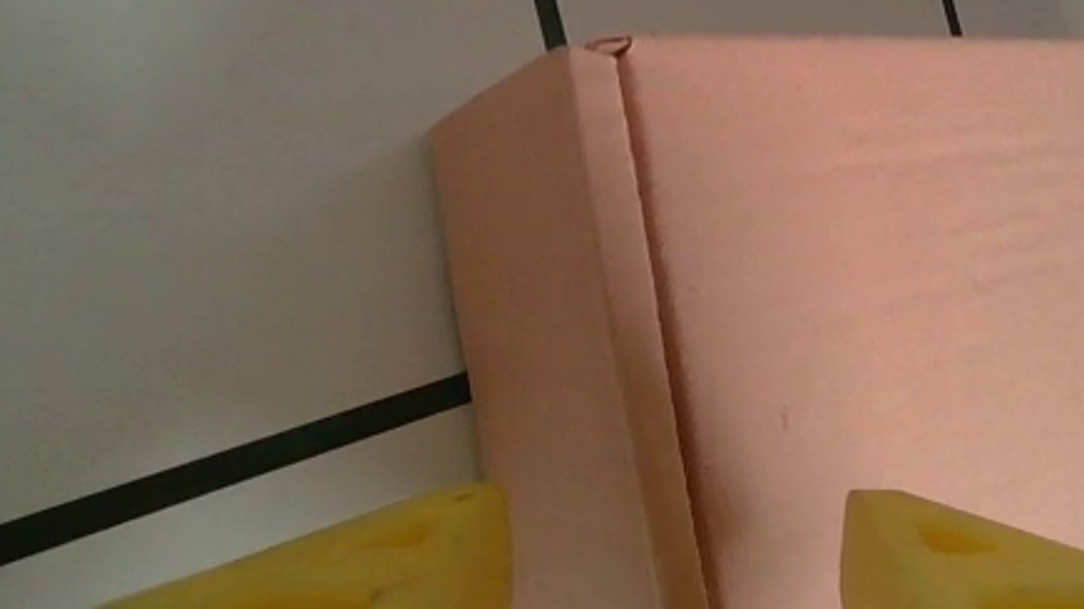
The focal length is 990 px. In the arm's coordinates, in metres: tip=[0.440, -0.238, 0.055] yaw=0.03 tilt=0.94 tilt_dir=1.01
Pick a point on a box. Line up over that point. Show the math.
Box: at (941, 272)
Spot straight below the gripper: (659, 533)
Gap right in the image ≈ 0.042 m
Gap up in the image ≈ 0.030 m
Image right, in the arm's axes = (cos(yaw), sin(yaw)) = (cos(0.03), sin(0.03)) = (1.000, 0.030)
Image up, in the arm's axes = (-sin(yaw), cos(yaw)) = (-0.030, 1.000)
Move = gap right · image right + gap up · image up = 0.042 · (1.000, 0.030) + 0.030 · (-0.030, 1.000) = (0.041, 0.031) m
New position = tip + move = (0.440, -0.238) + (0.041, 0.031) = (0.481, -0.207) m
Distance to move = √(0.041² + 0.031²) = 0.051 m
Lined up before the move (within 0.02 m)? 0.051 ≥ 0.02, so no
